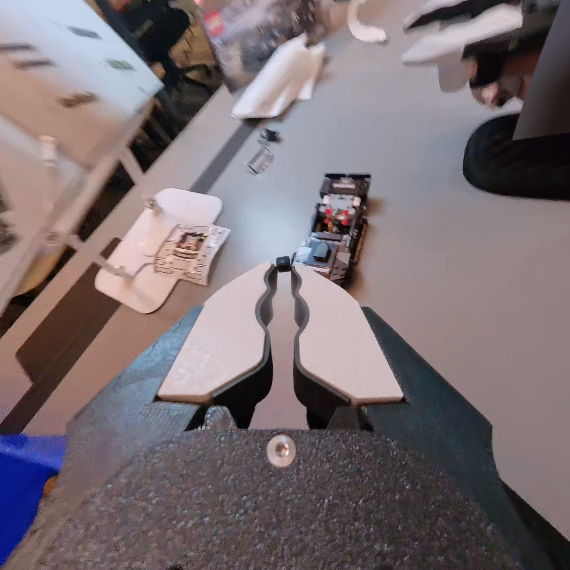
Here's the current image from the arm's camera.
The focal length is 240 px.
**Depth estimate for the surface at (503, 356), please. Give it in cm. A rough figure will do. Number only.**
23

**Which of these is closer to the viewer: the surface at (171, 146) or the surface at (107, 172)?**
surface at (107, 172)

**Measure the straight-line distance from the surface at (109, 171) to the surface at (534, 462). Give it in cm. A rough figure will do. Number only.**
49

